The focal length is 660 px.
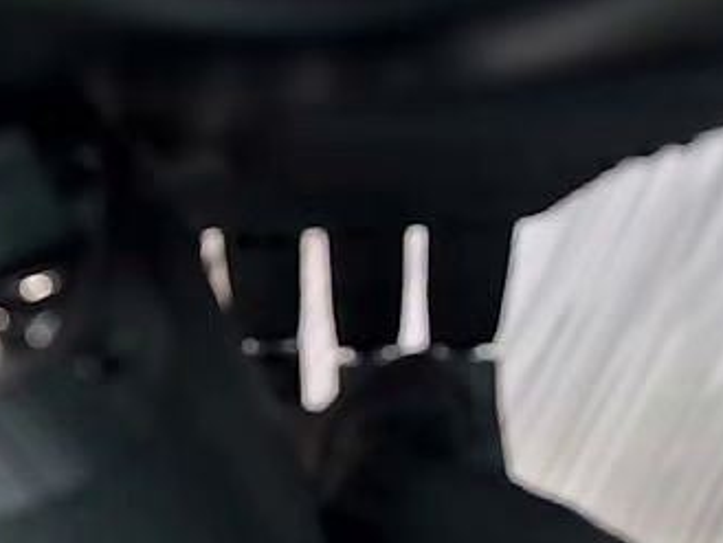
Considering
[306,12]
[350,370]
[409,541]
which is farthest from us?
[350,370]

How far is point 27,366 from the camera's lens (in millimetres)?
59

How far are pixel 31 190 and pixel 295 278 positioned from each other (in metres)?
0.048

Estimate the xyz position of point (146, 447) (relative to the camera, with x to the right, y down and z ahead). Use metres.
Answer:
(-0.022, 0.018, 0.065)

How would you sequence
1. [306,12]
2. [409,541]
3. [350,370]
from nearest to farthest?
1. [306,12]
2. [409,541]
3. [350,370]

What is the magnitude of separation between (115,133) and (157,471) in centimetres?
3.5

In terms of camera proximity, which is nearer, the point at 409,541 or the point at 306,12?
the point at 306,12

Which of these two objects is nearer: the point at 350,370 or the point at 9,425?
the point at 9,425

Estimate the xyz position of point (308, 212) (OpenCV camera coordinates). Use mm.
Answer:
(-6, -7, 82)

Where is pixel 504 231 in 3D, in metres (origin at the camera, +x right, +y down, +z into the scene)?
(0.027, -0.007, 0.128)

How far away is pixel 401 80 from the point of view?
0.057 metres

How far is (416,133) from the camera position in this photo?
63mm

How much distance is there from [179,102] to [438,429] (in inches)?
2.79

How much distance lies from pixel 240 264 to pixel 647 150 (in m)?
0.067

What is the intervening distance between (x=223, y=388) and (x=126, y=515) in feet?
0.053

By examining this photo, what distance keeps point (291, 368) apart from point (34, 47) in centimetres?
6.7

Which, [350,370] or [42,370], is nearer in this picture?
[42,370]

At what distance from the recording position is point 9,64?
0.065 metres

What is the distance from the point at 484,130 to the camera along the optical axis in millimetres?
65

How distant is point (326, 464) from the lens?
0.324ft

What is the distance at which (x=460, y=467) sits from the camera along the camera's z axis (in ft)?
0.339

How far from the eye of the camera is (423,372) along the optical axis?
4.60 inches

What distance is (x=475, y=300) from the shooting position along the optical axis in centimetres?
12.8
